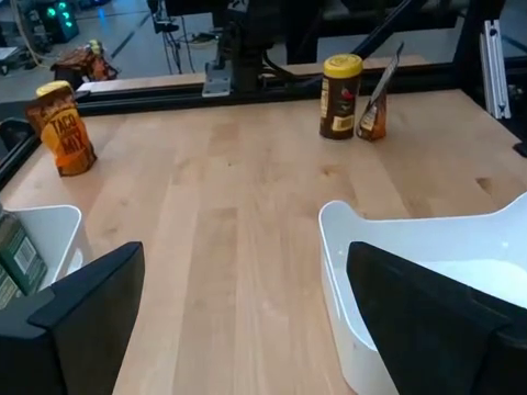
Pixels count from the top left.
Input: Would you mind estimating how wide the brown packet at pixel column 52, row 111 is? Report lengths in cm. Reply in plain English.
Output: 6.1 cm, roughly.
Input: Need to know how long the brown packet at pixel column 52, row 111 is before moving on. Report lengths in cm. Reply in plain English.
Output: Somewhere around 11.7 cm.
